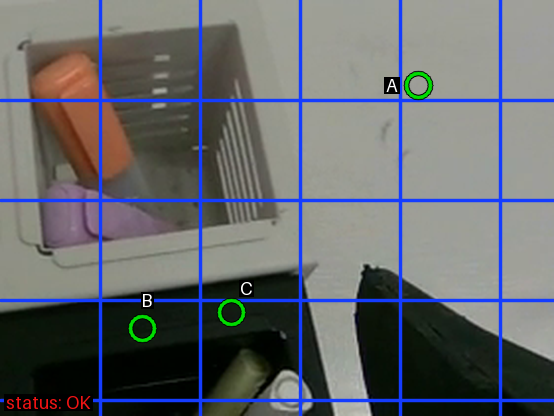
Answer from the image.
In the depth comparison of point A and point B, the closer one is point B.
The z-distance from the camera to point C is 23.5 cm.
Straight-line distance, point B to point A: 25.1 cm.
